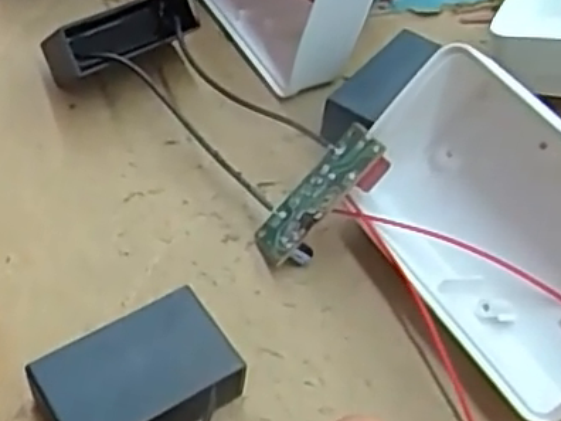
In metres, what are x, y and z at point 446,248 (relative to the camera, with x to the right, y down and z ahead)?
(0.045, 0.011, 0.231)

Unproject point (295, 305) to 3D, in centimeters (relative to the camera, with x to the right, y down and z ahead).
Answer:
(0.4, 2.7, 23.3)

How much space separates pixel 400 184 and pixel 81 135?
106 mm

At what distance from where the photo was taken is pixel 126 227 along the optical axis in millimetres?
245

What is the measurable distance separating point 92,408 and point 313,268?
83mm

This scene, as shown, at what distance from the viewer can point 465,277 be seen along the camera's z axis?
22.9 centimetres

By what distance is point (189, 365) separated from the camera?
198 millimetres

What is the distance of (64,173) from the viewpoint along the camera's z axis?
0.257 meters

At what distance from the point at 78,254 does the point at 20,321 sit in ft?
0.090

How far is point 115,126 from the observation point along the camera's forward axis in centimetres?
27.1

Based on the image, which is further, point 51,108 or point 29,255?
point 51,108

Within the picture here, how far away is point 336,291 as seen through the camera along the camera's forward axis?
0.782 ft

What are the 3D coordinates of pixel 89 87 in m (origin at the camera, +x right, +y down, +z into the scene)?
(-0.067, -0.044, 0.280)

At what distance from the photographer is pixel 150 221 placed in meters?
0.248

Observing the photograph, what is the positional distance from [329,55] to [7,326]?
0.459 ft

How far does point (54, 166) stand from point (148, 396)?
0.329 feet

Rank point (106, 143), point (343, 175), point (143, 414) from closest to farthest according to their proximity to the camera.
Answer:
point (143, 414) < point (343, 175) < point (106, 143)

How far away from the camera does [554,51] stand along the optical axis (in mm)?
275

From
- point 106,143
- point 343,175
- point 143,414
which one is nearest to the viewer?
point 143,414

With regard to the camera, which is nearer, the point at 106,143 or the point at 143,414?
the point at 143,414

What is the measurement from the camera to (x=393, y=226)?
23.5 centimetres

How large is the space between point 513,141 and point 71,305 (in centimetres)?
13.3

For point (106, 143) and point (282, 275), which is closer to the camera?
point (282, 275)
